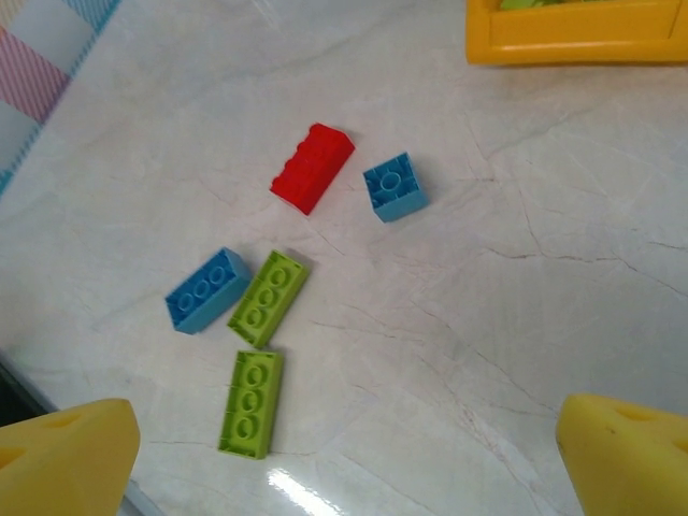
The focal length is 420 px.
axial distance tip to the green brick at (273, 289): 19 cm
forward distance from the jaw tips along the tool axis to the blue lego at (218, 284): 19 cm
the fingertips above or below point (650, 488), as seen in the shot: above
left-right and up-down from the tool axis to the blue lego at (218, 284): 9 cm left, then 8 cm down
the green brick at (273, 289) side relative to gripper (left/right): left
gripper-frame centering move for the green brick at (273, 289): 5 cm left, then 8 cm down
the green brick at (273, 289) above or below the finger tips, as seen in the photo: above
